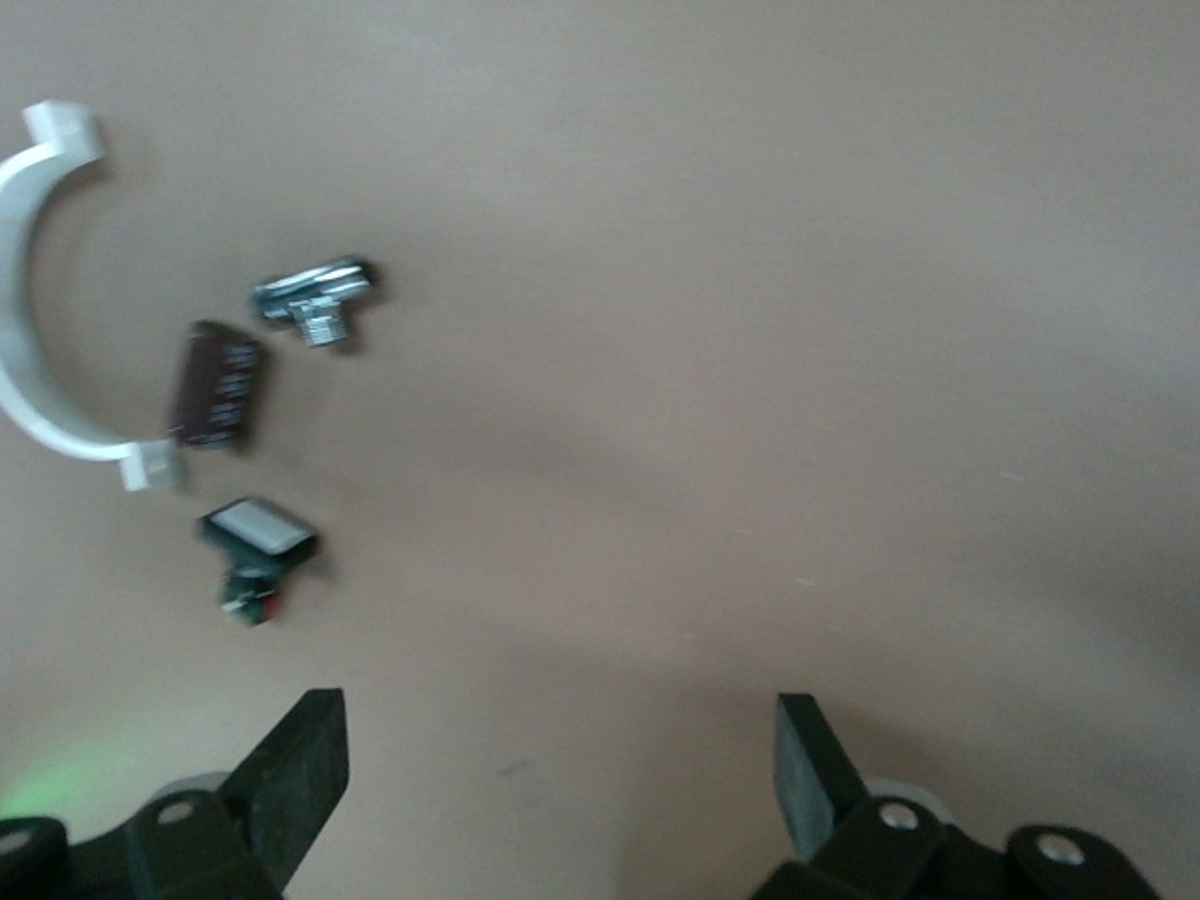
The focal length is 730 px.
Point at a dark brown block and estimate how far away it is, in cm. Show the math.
Location: (222, 385)
Edges: (202, 447), (231, 326)
Apparent size = sqrt((231 - 202)^2 + (447 - 326)^2) = 124 px
Physical size: about 6.3 cm
Distance from the camera = focal length * physical size / apparent size = 730 * 6.3 / 124 = 37.1 cm
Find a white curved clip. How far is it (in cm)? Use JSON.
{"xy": [12, 310], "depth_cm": 40.5}
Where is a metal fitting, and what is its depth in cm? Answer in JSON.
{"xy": [315, 302], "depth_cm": 34.3}
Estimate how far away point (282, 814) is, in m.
0.122
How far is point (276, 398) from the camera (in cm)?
37.8
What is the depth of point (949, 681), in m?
0.320
